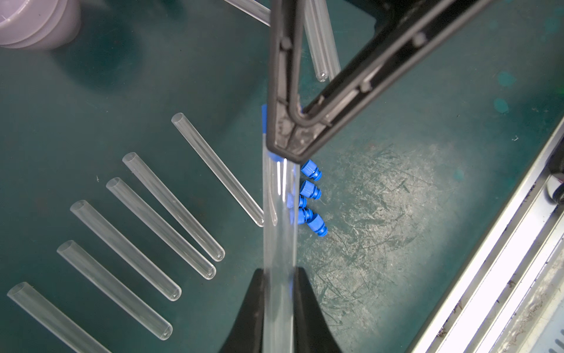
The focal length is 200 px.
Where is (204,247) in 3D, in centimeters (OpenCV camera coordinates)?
(-8.2, 7.6, 21.4)

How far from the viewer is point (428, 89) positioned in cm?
21.8

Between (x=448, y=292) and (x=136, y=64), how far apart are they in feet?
1.370

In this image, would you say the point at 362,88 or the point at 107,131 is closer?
the point at 362,88

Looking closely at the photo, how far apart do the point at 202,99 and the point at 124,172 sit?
11.7 cm

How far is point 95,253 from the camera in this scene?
0.218 meters

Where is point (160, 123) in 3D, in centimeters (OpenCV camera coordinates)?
(-13.6, -5.2, 22.5)

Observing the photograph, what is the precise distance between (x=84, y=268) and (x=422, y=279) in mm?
367

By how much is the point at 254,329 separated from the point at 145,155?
229 millimetres

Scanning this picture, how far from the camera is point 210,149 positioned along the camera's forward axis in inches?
8.70

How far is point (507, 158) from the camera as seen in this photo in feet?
0.693

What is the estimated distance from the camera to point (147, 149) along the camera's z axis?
22.3 cm

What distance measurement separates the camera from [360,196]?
0.214 meters

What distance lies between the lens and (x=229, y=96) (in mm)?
224

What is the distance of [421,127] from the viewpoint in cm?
21.6

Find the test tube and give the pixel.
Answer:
(279,239)

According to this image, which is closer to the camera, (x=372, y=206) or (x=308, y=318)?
(x=308, y=318)
